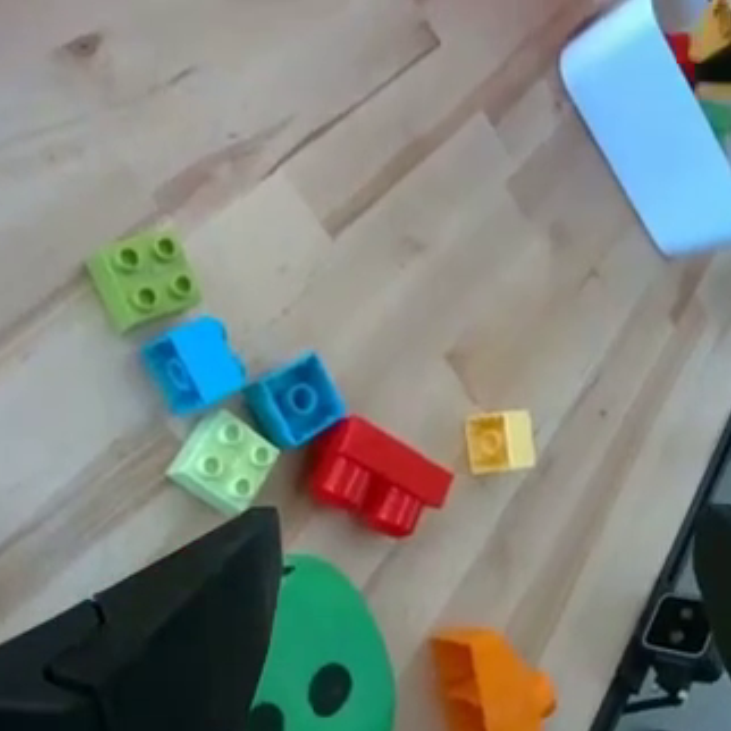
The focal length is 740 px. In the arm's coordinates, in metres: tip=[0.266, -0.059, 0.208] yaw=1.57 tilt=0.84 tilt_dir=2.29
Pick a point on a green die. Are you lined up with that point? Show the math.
Green die: pixel (305, 695)
Where the gripper would land if lowered vertically: (80, 529)
Gap right in the picture ≈ 0.053 m
Gap up in the picture ≈ -0.055 m
Picture right, in the arm's axes = (cos(yaw), sin(yaw)) = (cos(1.57), sin(1.57)) = (0.001, 1.000)
Picture up, in the arm's axes = (-sin(yaw), cos(yaw)) = (-1.000, 0.001)
Move = gap right × picture right + gap up × picture up = 0.053 × (0.001, 1.000) + (-0.055) × (-1.000, 0.001) = (0.055, 0.053) m
New position = tip + move = (0.266, -0.059) + (0.055, 0.053) = (0.321, -0.006) m
Distance to move = √(0.055² + 0.053²) = 0.076 m
Lined up (within 0.02 m)? 0.076 ≥ 0.02, so no
